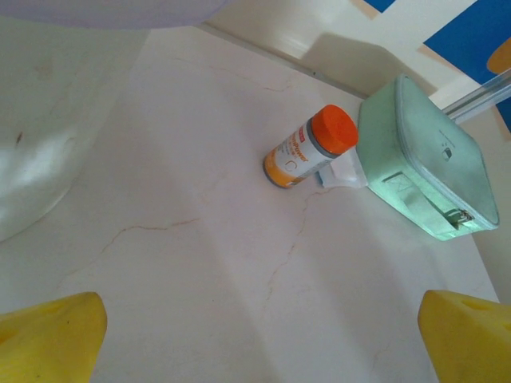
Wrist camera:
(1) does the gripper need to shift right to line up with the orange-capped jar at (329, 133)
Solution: yes
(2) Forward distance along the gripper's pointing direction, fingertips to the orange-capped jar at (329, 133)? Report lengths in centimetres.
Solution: 23.5 centimetres or so.
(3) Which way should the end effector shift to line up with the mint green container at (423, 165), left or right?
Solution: Looks like right.
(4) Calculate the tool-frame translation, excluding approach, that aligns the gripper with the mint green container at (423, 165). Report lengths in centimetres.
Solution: Move the gripper 23.3 centimetres right and 8.7 centimetres down.
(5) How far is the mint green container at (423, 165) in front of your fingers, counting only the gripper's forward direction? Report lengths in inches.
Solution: 13.6 inches forward.
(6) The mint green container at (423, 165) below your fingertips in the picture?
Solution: No.
